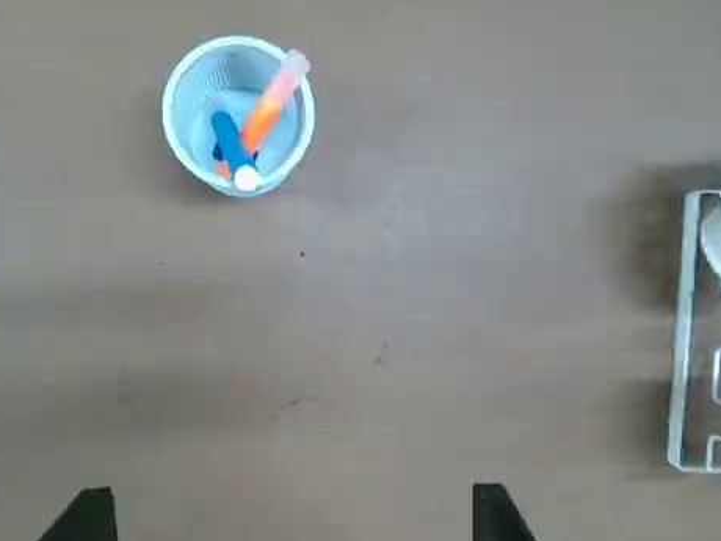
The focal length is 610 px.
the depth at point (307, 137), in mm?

363 mm

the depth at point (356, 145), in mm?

464 mm

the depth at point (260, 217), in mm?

457 mm

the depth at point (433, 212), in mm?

474 mm

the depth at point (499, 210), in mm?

480 mm

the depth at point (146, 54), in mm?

441 mm

